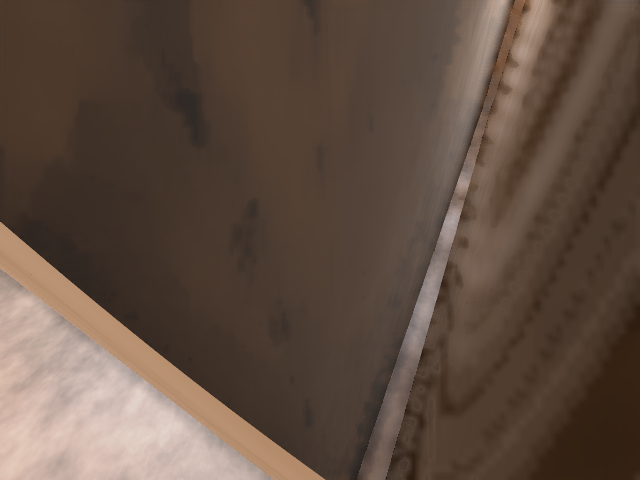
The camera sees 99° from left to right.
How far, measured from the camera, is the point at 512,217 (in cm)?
19.6

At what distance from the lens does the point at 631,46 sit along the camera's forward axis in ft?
0.305

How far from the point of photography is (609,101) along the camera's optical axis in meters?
0.097

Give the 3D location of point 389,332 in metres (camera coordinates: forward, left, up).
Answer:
(0.482, -0.122, -0.163)

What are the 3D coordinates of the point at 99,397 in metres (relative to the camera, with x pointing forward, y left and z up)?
(1.100, 0.885, -0.632)

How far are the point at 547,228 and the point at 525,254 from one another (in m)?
0.024

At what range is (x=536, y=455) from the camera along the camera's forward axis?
74 millimetres

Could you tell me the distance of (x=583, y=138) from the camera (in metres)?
0.110

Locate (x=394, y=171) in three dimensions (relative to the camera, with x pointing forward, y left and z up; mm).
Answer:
(185, -50, 46)

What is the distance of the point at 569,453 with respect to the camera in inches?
2.42

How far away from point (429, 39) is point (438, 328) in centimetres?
55.3

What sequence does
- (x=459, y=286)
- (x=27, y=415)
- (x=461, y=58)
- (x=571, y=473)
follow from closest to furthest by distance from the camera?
(x=571, y=473) < (x=461, y=58) < (x=459, y=286) < (x=27, y=415)

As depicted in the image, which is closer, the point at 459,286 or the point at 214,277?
the point at 214,277

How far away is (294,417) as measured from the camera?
0.457ft

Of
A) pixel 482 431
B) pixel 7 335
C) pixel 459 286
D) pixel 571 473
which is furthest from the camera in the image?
pixel 7 335

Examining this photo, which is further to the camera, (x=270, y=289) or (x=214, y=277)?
(x=270, y=289)

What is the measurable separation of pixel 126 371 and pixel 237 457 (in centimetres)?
62.7

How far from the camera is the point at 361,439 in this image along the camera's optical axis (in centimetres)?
59.2

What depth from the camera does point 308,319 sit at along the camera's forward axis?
0.391 feet

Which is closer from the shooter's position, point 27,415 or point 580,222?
point 580,222

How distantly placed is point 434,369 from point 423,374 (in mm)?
235

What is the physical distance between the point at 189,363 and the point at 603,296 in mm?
99

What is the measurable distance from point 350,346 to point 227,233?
0.181 meters
